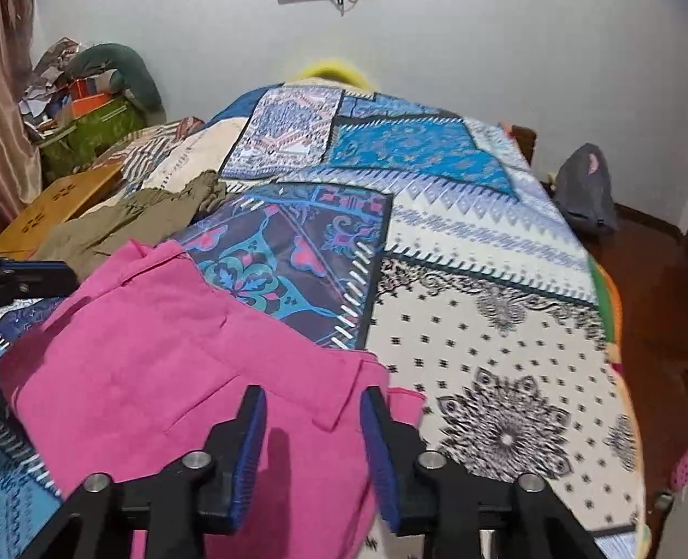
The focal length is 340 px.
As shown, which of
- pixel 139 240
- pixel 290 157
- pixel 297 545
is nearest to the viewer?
pixel 297 545

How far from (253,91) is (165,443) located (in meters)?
0.802

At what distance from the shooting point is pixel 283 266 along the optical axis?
27.1 centimetres

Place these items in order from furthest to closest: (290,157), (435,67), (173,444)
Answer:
1. (435,67)
2. (290,157)
3. (173,444)

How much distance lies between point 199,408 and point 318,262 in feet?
0.522

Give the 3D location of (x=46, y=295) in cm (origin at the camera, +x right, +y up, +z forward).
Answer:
(-17.5, -0.4, 14.3)

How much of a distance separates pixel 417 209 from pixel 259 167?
0.308m

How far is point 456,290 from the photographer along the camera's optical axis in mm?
273

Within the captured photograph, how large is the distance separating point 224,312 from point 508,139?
20.89 inches

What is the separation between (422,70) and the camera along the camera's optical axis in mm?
1214

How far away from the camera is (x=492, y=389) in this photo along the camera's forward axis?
0.214m

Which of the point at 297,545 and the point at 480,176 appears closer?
the point at 297,545

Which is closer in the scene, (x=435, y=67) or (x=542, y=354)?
(x=542, y=354)

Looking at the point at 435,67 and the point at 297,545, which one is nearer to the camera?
the point at 297,545

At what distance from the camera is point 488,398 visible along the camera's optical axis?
20.9cm

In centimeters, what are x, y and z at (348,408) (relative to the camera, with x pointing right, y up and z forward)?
(0.3, -6.1, 15.2)

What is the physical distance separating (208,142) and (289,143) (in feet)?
0.563

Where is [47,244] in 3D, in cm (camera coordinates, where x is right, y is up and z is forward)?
(-46.3, 7.3, 38.1)

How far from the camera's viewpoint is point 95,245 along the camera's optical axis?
1.185 ft

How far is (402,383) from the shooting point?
21.3 cm

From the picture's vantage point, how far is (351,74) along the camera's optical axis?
1280 millimetres

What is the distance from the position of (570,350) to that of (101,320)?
1.157 feet

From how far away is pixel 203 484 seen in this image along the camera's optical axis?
0.196ft
